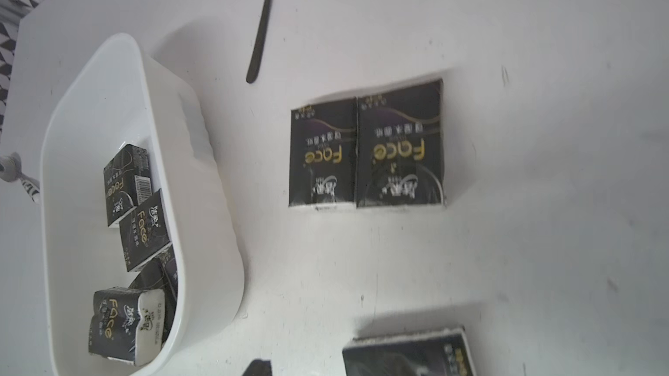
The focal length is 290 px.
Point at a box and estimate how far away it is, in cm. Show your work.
Pixel: (128, 190)
Opposite edges: (125, 145), (129, 211)
Size in the image = sqrt((129 - 125)**2 + (211 - 145)**2) = 66 px
Physical size ~ 6.2 cm
Depth = focal length * physical size / size in the image = 290 * 6.2 / 66 = 27.2 cm
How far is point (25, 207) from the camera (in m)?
0.437
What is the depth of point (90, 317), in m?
0.245
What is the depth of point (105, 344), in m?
0.219
